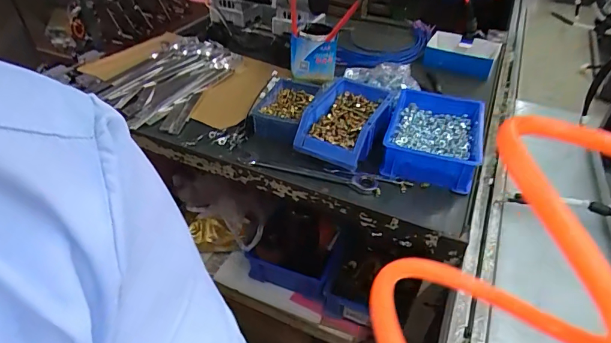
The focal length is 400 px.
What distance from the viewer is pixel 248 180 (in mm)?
665

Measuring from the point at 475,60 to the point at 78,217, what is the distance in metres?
0.936

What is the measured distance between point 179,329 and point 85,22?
2641 mm

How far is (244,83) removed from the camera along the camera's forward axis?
1079mm

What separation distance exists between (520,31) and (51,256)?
1210mm

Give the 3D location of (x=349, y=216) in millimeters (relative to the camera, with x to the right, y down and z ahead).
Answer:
(67, 69, 608)

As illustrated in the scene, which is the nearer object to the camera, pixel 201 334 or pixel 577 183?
pixel 201 334

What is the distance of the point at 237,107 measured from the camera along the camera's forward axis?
116.0 cm

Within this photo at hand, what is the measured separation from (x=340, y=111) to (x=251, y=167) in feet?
0.649

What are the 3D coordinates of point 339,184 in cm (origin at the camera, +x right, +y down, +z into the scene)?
(5.4, 2.2, 63.9)

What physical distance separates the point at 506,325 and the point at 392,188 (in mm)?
246

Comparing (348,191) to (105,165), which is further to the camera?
(348,191)

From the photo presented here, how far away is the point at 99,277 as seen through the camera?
176 millimetres

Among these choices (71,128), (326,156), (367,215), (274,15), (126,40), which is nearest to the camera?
(71,128)

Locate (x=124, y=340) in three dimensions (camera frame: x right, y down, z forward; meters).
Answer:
(-0.087, 0.082, 0.192)

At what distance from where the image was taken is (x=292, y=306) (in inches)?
36.53

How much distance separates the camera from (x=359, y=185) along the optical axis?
2.063 feet

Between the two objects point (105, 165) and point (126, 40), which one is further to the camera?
point (126, 40)

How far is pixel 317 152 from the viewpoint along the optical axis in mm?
660

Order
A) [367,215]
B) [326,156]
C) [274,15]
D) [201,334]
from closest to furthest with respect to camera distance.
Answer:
[201,334] → [367,215] → [326,156] → [274,15]

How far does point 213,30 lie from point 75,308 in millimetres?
972

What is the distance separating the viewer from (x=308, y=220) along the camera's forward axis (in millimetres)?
823

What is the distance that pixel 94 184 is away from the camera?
0.176 meters
